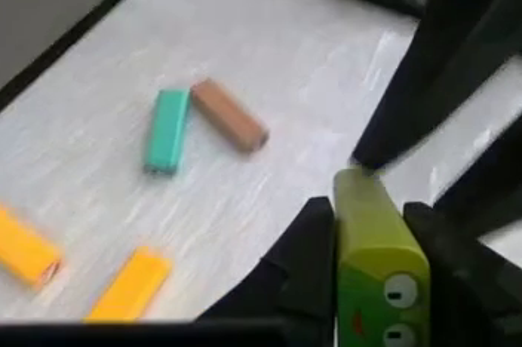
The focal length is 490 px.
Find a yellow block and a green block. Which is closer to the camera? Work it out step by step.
Yellow block: pixel (122, 306), depth ≈ 29.1 cm
Green block: pixel (168, 132), depth ≈ 37.2 cm
Compare the depths: 29.1 < 37.2
Closer: yellow block
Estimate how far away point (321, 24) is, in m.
0.501
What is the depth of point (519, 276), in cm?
7.0
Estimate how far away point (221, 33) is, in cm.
47.3
